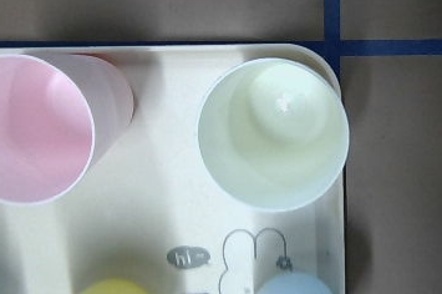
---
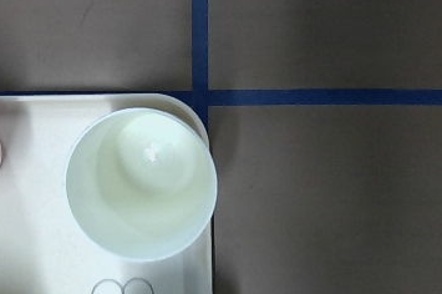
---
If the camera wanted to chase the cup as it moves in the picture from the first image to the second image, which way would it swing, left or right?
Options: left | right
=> left
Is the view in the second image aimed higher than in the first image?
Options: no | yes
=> yes
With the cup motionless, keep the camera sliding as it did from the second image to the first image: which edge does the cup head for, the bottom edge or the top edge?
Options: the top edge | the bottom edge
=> the top edge
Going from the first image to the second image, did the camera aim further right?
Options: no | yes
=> yes
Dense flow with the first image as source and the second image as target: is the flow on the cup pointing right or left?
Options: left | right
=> left
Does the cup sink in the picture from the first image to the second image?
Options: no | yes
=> yes
